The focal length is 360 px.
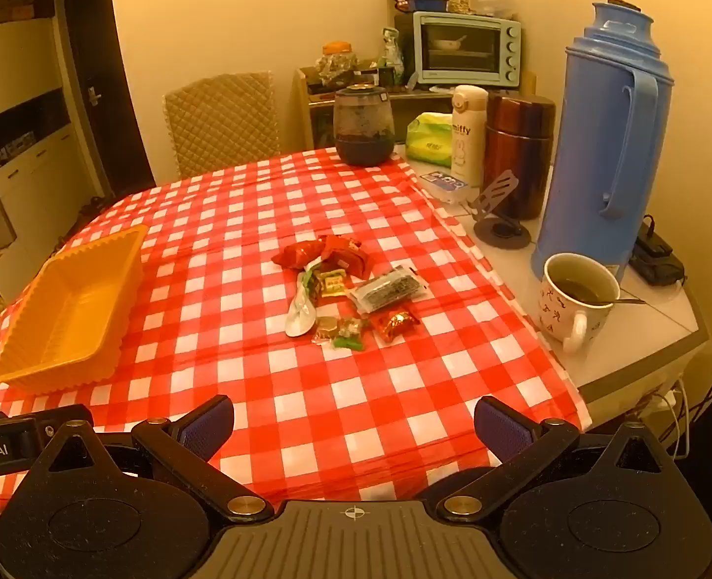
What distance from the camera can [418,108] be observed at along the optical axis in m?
1.39

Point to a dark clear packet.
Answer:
(389, 290)

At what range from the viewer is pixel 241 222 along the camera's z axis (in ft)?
1.97

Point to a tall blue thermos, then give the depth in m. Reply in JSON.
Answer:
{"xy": [607, 142], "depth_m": 0.283}

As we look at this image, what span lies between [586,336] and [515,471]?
0.33 metres

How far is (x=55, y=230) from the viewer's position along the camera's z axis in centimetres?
209.8

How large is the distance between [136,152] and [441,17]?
2.91 metres

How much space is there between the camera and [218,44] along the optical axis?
4.009 feet

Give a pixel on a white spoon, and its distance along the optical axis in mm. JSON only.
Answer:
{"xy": [300, 314], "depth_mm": 398}

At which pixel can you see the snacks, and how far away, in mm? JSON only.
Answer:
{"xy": [335, 283], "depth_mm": 438}

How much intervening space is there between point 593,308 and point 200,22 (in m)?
1.66

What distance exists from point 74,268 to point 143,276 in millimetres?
140

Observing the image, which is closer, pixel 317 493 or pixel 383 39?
pixel 317 493

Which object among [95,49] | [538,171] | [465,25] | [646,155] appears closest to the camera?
[646,155]

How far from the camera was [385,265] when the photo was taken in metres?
0.48

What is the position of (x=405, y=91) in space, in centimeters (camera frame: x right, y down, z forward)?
(18.3, -73.9, 122.8)

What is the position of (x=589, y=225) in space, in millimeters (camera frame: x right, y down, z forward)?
(258, -74, 346)

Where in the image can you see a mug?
(572, 294)

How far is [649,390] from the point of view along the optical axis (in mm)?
325

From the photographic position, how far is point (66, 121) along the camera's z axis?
2204mm

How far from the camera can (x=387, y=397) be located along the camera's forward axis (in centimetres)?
32.4

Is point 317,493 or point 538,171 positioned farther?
point 538,171
